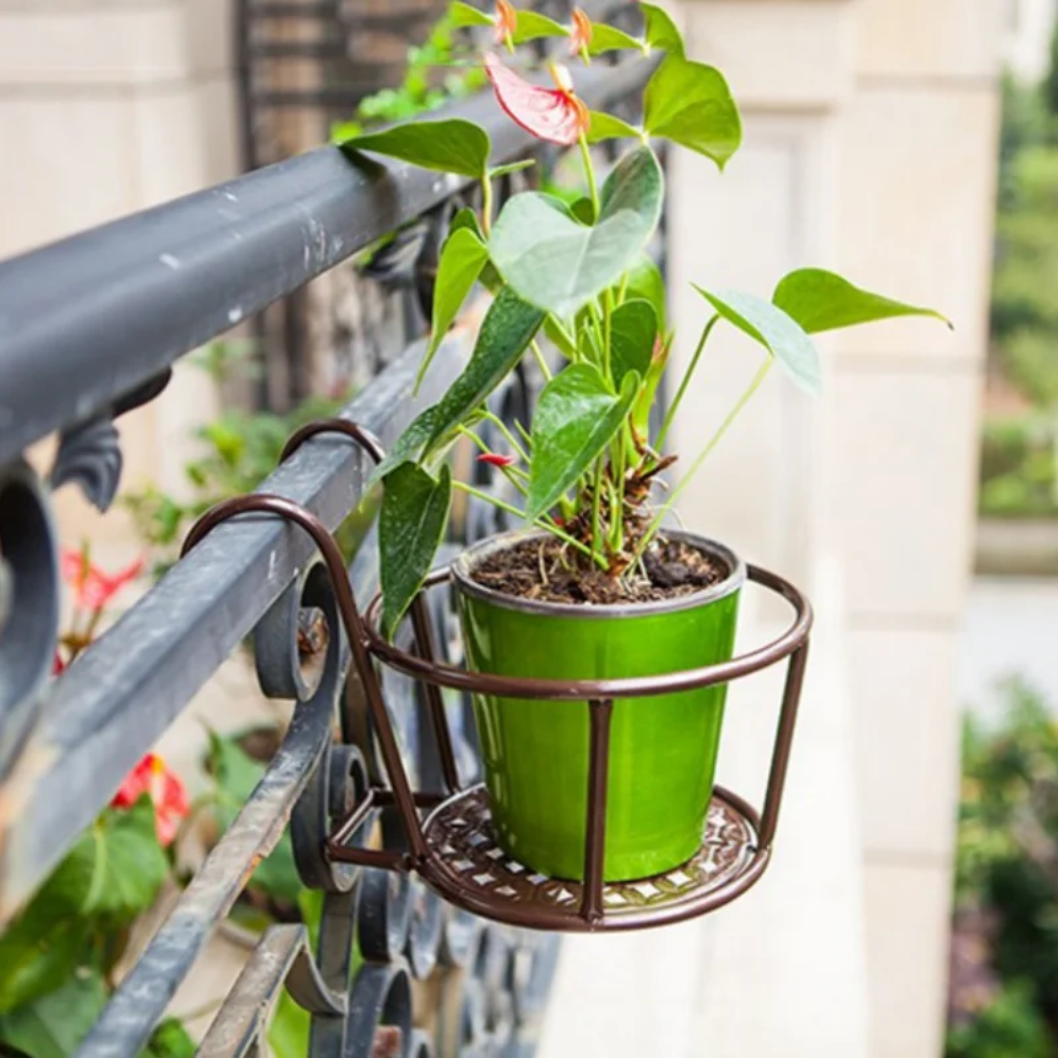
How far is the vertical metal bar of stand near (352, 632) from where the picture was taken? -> 109.6 cm
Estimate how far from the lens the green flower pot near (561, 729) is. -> 112.3 cm
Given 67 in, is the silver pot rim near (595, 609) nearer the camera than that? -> yes
